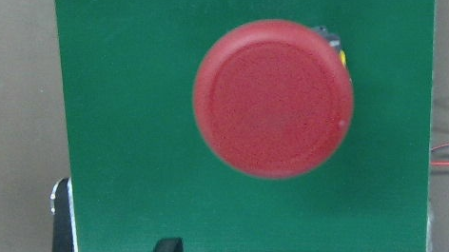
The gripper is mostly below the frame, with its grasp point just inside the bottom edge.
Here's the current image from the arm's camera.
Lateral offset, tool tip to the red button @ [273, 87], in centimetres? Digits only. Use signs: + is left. 1.4
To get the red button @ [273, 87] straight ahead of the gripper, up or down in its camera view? up
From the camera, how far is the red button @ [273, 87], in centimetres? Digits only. 13.3
